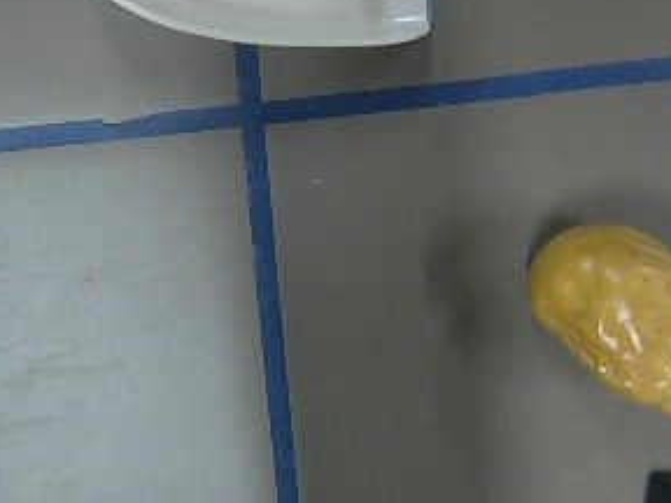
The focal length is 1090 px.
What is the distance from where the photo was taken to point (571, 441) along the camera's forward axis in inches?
20.14

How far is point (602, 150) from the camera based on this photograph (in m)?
0.487

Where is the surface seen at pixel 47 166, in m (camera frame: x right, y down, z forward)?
(-0.124, -0.037, 0.462)

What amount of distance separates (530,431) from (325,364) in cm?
10.0

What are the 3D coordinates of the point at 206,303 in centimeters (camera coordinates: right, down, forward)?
(-5.7, 2.3, 48.0)

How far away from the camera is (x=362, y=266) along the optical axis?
0.485 m

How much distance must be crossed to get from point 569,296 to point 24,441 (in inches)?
9.71

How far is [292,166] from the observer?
1.553 ft

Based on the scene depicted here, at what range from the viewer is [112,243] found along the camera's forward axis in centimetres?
47.1

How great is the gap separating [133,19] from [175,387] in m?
0.163

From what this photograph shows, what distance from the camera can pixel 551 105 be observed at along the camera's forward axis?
481 mm

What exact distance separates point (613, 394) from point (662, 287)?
0.074m

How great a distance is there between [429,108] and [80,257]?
16.5 centimetres

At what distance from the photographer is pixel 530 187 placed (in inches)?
19.16

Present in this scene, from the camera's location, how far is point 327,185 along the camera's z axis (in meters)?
0.477

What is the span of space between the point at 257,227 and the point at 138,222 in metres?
0.052

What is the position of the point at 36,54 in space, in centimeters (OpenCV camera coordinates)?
(-12.6, -8.3, 45.2)

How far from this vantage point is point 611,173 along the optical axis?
19.27 inches
